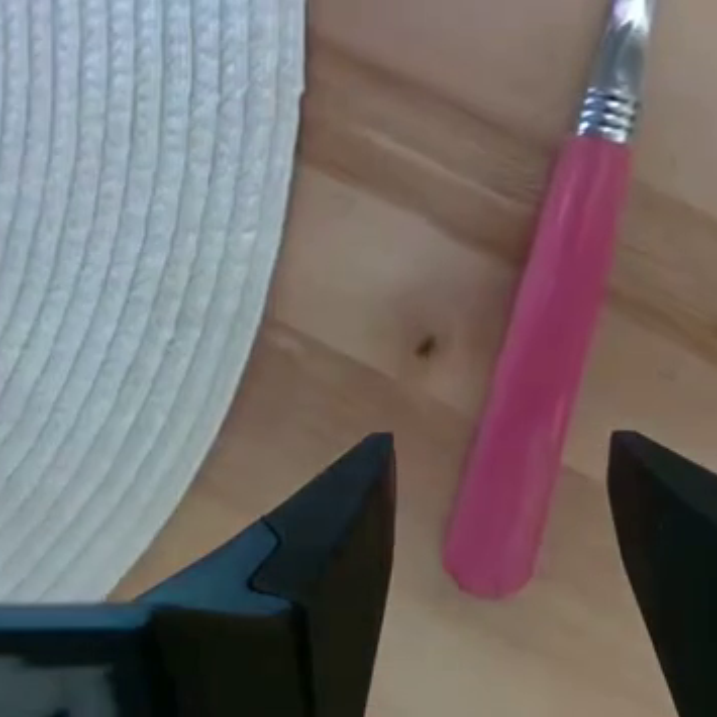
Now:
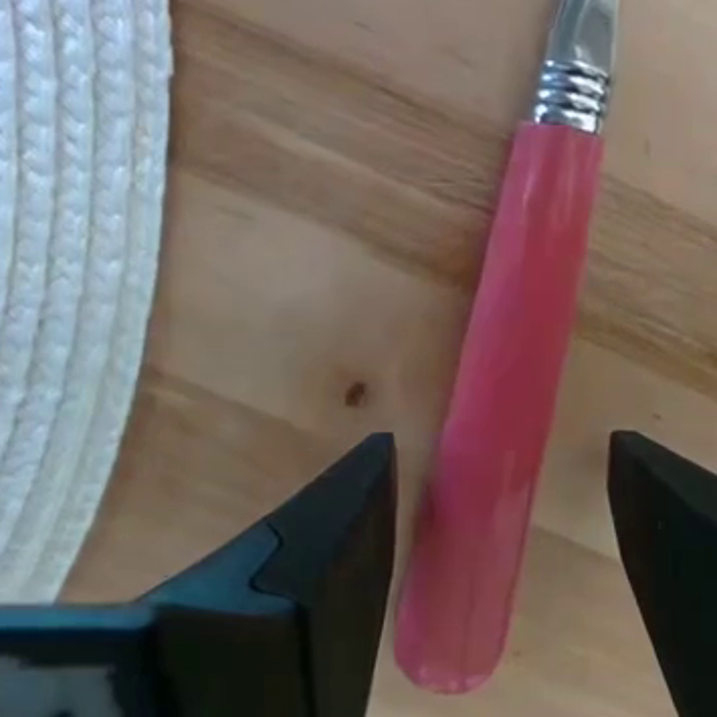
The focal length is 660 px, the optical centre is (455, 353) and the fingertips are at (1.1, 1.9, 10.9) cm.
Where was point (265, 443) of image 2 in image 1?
[352, 383]
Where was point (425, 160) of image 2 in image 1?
[492, 164]
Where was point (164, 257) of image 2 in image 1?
[287, 230]
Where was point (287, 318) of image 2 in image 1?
[379, 284]
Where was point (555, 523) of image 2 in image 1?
[585, 466]
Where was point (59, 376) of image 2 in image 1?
[200, 320]
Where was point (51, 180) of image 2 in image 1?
[208, 170]
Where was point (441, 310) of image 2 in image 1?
[499, 283]
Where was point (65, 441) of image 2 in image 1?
[201, 370]
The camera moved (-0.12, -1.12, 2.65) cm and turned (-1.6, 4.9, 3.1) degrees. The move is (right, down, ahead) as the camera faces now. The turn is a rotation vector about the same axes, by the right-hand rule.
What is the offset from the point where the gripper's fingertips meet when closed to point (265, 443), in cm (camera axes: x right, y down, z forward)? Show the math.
Match in image 1: (352, 383)
Lens distortion: small
Without the rotation = (352, 383) rotated by (1.6, -4.9, -3.1) degrees = (295, 372)
Parallax in y = 372 - 443 = -71 px
Pixels from centre = 372 - 353 = 19 px
Depth = (focal length × move down - pixels from centre × move ahead) / parallax = (660 × (-1.12) - 19 × 2.65) / (-71) = (-739.2 - 50.35) / (-71) = -789.55 / (-71) = 11.1 cm
Right of the camera = (x - centre x) × depth / focal length = (265 - 455) × 11.1 / 660 = -3.2 cm
Down from the camera = (y - centre y) × depth / focal length = (443 - 353) × 11.1 / 660 = 1.5 cm
Offset = (right, down, depth) - fingertips = (-3.2, 1.5, 11.1) - (1.1, 1.9, 10.9) = (-4.3, -0.4, 0.2) cm
Between the fingers? maybe
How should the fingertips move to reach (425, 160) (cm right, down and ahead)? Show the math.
Match in image 1: (492, 164)
Lens distortion: small, but the parallax is too slight for a reliable depth
Depth by eye ≈ 10.0 cm
Right of the camera = (x - centre x) × depth / focal length = (425 - 455) × 10.0 / 660 = -0.5 cm
Down from the camera = (y - centre y) × depth / focal length = (160 - 353) × 10.0 / 660 = -2.9 cm
Offset = (right, down, depth) - fingertips = (-0.5, -2.9, 10.0) - (1.1, 1.9, 10.9) = (-1.6, -4.8, -0.9) cm
Between the fingers? no
